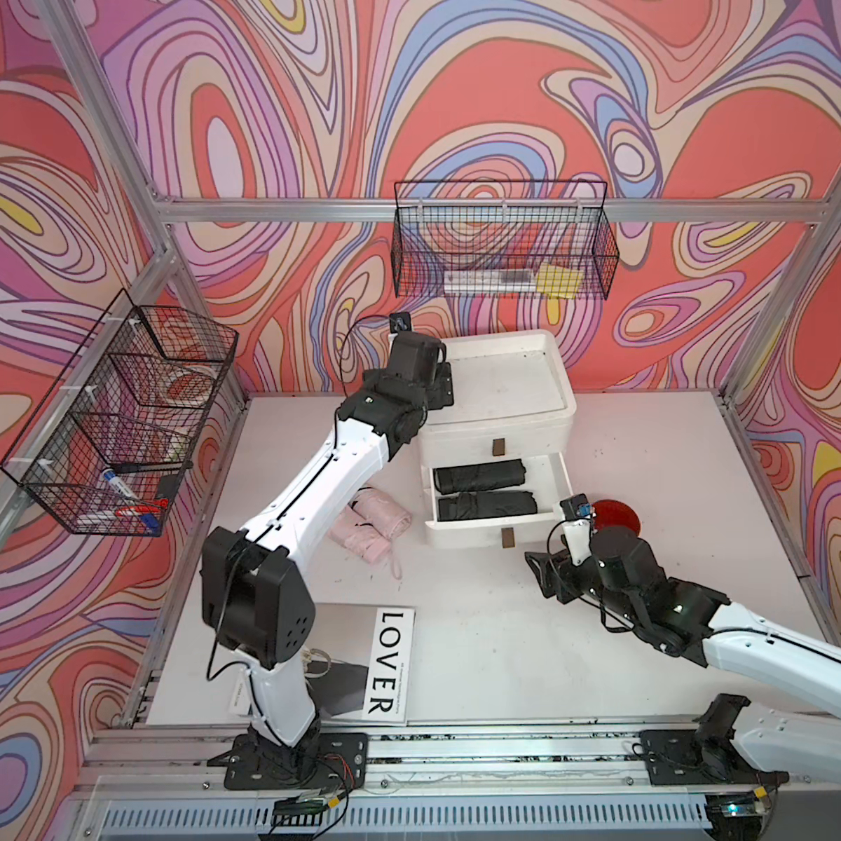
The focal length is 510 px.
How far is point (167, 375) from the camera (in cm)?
88.0
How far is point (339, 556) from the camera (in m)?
0.956
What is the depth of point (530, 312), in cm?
110.7
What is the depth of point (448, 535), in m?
0.868
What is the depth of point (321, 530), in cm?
52.4
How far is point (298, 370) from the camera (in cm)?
121.5
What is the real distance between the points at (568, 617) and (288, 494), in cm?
58.4
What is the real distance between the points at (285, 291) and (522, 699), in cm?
88.4
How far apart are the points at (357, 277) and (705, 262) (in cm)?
69.3
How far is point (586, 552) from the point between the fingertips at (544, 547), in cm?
10.4
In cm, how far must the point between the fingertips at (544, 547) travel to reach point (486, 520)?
10.5
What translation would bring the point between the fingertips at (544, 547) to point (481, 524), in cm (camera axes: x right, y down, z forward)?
-9.8, -3.1, 2.9
